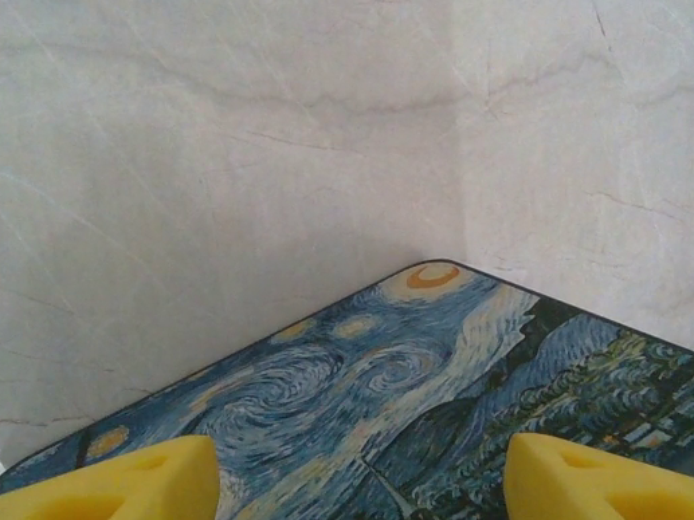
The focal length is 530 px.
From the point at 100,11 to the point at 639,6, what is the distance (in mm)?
223

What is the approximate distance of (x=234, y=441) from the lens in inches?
5.80

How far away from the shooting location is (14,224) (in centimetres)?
16.0

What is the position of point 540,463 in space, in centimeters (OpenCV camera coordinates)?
(2.9, 3.0, 7.8)

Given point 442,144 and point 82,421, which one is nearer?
point 82,421

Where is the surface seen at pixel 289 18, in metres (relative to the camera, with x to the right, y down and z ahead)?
(-0.019, -0.082, 0.179)

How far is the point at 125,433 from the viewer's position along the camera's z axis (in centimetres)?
16.6

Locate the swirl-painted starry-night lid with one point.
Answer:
[474, 425]

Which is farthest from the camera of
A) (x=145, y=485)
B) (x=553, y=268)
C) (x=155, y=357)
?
(x=553, y=268)

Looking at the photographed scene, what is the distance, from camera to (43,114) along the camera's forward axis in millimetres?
158

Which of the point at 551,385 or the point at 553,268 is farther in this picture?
the point at 553,268

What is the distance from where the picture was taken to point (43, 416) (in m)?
0.17

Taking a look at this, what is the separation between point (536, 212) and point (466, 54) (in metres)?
0.07

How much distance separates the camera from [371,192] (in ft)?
0.66

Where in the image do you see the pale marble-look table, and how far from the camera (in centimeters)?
[207, 117], 17.5 centimeters

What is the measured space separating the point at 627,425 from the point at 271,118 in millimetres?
141

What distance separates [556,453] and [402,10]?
0.548 feet

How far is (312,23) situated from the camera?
182 mm

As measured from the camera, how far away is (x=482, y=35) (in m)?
0.21
